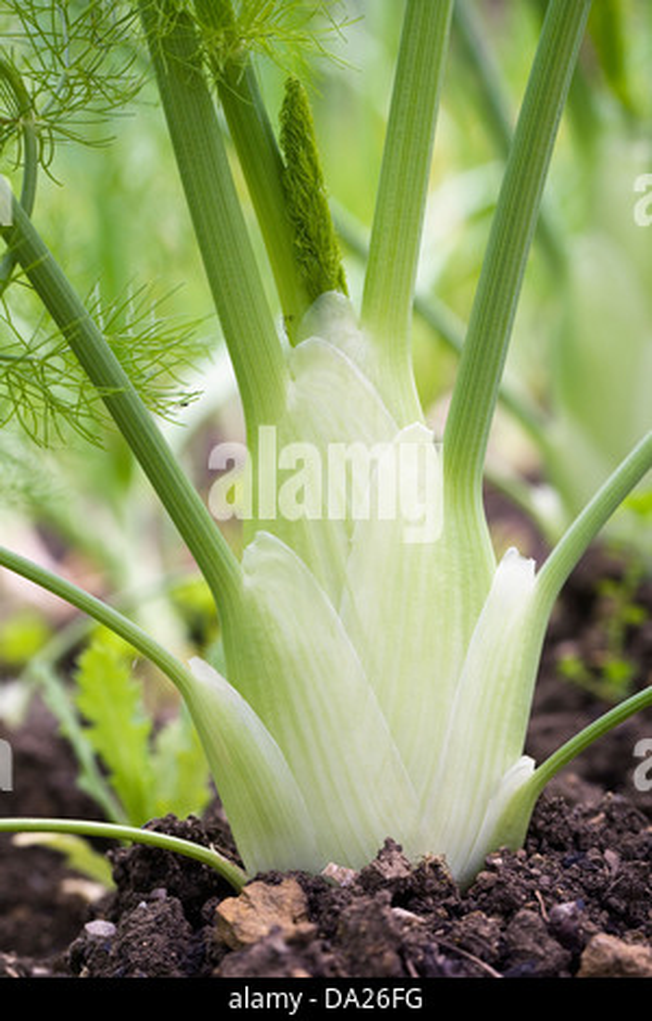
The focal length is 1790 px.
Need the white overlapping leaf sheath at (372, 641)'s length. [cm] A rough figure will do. 12 cm.
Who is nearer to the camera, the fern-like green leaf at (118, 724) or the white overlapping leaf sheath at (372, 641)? The white overlapping leaf sheath.
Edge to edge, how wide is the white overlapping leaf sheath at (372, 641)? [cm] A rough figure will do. 8 cm.
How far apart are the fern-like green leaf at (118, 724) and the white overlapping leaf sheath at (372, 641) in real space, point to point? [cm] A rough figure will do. 12 cm.
